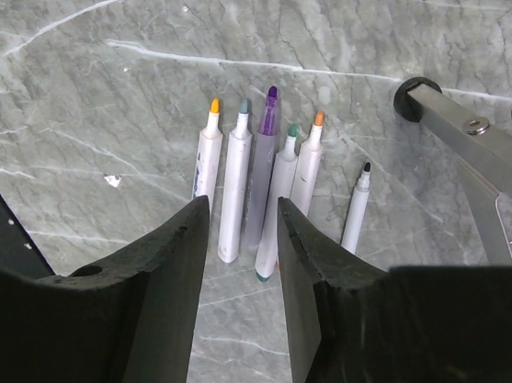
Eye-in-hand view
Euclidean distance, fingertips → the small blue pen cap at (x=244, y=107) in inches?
2.5 in.
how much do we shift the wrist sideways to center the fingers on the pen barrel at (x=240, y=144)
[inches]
0.1 in left.
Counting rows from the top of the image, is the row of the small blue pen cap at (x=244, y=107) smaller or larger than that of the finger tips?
Smaller.
